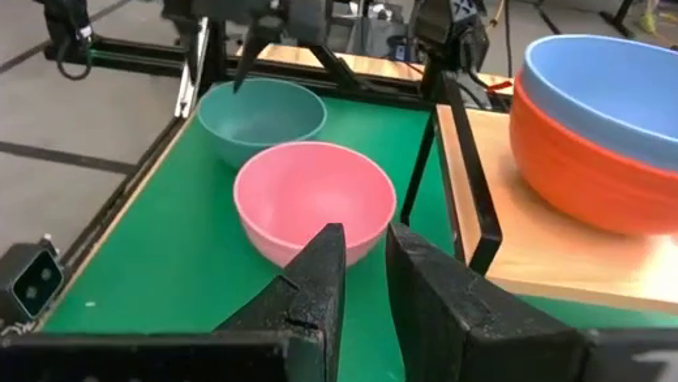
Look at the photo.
1. Distance of the red bowl at (610, 176) from camera < 29 centimeters?
A: Yes
B: No
A
2. Depth estimate for pixel (29, 309), please.
A: 55 centimeters
B: 92 centimeters
C: 20 centimeters
D: 33 centimeters
D
3. Estimate the distance between the camera and pixel (64, 33).
A: 65 centimeters
B: 132 centimeters
A
4. Give me the depth of pixel (192, 258).
A: 41 centimeters
B: 67 centimeters
A
5. Distance from camera: which is greater, pixel (429, 248) or pixel (283, 102)?
A: pixel (283, 102)
B: pixel (429, 248)
A
6. Depth check: is pixel (213, 253) in front of pixel (419, 344) from the camera's point of view?
A: No
B: Yes
A
7. how far is pixel (29, 309) from the red bowl at (610, 176) in real life
A: 41 centimeters
B: 70 centimeters
A
